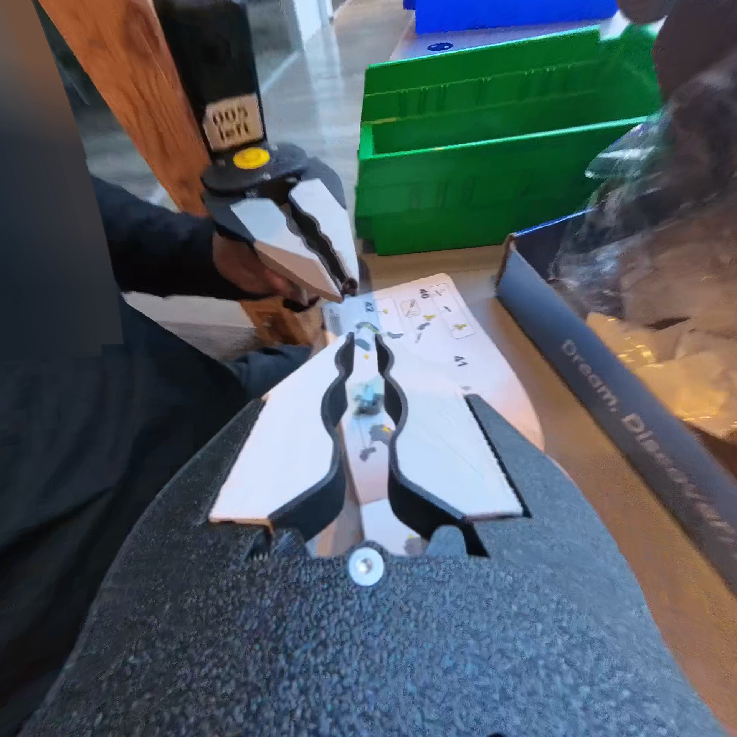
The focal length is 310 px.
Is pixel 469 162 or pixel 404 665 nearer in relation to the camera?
pixel 404 665

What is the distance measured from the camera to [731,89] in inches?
5.20

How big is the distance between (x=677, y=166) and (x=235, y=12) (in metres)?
0.240

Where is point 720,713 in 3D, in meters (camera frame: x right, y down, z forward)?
(0.157, 0.154, 0.138)

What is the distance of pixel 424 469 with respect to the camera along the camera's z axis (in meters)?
0.073

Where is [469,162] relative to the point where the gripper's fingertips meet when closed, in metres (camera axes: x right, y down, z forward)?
(0.079, -0.148, 0.090)

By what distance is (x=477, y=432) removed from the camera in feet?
0.275

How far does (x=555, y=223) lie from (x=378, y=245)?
0.515ft

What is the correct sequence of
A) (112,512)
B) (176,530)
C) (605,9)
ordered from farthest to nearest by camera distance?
(605,9) > (112,512) > (176,530)

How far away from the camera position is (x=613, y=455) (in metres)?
0.200

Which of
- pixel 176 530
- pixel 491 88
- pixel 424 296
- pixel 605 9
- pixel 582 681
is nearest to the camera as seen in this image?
pixel 582 681

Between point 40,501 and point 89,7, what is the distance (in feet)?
2.319

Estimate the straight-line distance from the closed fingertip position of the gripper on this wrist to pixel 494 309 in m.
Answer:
0.171

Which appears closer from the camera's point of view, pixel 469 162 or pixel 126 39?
pixel 469 162

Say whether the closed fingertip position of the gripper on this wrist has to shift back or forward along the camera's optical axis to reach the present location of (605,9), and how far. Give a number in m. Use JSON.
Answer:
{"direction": "forward", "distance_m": 0.253}

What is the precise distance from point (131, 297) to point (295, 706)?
5.990ft

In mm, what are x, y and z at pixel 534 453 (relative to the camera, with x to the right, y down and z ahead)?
(42, 21, 78)

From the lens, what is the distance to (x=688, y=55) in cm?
14.6

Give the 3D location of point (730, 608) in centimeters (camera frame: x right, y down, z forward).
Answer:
(18.2, 12.0, 15.5)

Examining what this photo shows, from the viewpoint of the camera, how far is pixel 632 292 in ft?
0.632

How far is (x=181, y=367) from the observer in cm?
26.2

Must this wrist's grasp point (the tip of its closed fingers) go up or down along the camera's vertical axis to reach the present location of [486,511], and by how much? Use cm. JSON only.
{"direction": "down", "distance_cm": 4.4}

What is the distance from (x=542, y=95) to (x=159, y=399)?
1.670 feet

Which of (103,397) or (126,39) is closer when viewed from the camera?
(103,397)

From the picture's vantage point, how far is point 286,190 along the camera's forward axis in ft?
0.714

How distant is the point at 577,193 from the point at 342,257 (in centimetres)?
23.5

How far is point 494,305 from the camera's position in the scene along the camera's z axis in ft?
0.909
